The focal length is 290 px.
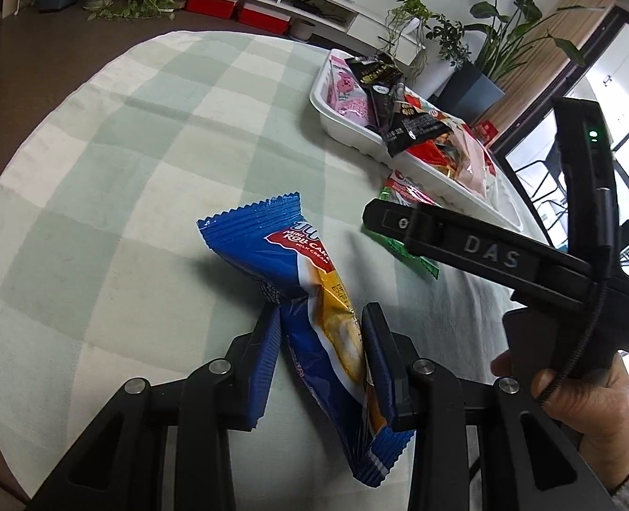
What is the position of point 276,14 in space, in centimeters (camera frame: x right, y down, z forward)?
(-25.8, -155.0, 138.5)

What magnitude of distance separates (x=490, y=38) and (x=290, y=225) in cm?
239.6

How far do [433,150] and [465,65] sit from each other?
2.166m

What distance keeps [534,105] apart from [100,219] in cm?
292.9

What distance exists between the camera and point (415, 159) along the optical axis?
220mm

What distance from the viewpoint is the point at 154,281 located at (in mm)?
115

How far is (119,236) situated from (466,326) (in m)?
0.230

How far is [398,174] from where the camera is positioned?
22.9 centimetres

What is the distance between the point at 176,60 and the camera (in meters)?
0.200

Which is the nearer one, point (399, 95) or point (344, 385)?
point (344, 385)

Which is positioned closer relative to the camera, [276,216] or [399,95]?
[276,216]

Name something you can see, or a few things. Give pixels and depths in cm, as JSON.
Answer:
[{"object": "blue roll-cake packet", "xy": [316, 309], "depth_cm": 10.9}]

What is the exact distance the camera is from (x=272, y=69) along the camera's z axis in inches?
10.28

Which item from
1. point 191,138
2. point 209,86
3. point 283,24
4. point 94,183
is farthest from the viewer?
point 283,24

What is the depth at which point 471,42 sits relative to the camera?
156.3 cm

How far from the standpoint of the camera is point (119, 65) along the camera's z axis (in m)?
0.161

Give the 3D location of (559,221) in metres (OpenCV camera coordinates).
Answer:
(2.363, -0.287, 2.043)

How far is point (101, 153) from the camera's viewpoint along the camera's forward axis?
0.419 ft
